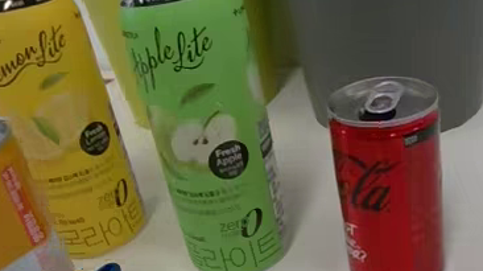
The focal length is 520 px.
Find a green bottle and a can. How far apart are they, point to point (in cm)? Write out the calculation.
Green bottle: at (189, 44), depth ≈ 23.9 cm
Can: at (387, 155), depth ≈ 22.8 cm
Gap across the image ≈ 10.3 cm
Depth gap = 23.9 - 22.8 = 1.1 cm
Total distance = √(gap across the image² + depth gap²) = √(10.3² + 1.1²) = 10.4 cm
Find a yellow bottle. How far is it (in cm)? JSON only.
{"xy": [50, 85], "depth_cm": 28.8}
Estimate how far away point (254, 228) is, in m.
0.287
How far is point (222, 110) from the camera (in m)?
0.255
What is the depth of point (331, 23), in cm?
39.0
